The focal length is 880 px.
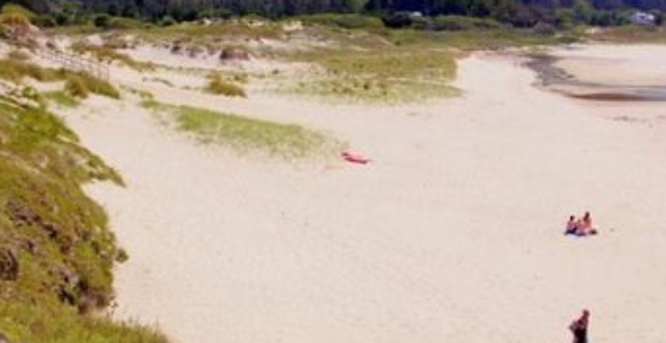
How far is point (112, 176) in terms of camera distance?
22.1 meters

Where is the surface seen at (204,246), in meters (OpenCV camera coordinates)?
(-2.80, 1.64, 19.31)

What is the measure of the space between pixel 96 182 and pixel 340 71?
44326 millimetres

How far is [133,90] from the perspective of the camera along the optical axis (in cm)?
3684

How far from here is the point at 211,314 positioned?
15849 millimetres

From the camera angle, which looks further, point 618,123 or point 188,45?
point 188,45

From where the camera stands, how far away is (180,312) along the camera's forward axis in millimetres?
15759

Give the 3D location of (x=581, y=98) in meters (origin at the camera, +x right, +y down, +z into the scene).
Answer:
(16.20, -4.78, 56.68)

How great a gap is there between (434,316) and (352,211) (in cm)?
729

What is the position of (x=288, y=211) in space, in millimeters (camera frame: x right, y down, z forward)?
(-1159, 1046, 23017)

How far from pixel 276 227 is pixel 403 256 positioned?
336 centimetres

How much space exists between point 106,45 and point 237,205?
5474 cm

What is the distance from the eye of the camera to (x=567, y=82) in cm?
6983

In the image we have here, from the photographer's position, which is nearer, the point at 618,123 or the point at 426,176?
the point at 426,176

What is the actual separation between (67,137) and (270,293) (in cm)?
997

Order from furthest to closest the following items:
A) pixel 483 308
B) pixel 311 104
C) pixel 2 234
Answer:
1. pixel 311 104
2. pixel 483 308
3. pixel 2 234

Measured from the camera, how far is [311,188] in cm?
2572

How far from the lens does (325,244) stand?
2052 cm

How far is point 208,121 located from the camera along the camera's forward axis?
3069 centimetres

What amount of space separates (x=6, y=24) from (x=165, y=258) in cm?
3761

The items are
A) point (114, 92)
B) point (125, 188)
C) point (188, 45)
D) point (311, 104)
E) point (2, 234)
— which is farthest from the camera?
point (188, 45)

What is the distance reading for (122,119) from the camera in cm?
3072

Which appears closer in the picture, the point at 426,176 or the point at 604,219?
the point at 604,219
